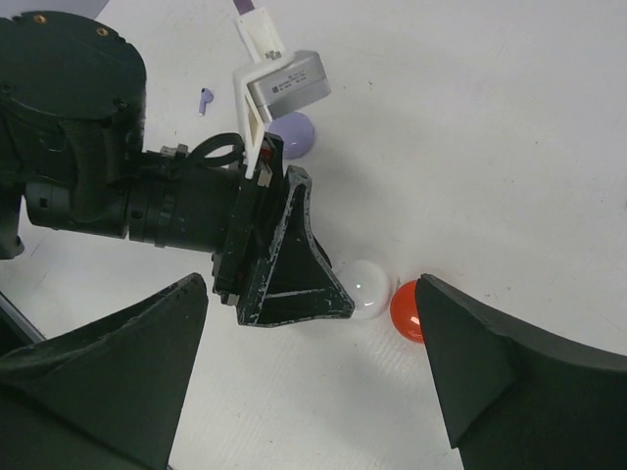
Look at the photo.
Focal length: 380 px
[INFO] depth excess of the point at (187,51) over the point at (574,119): 0.17 m
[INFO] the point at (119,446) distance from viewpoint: 0.08 m
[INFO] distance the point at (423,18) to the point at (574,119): 0.19 m
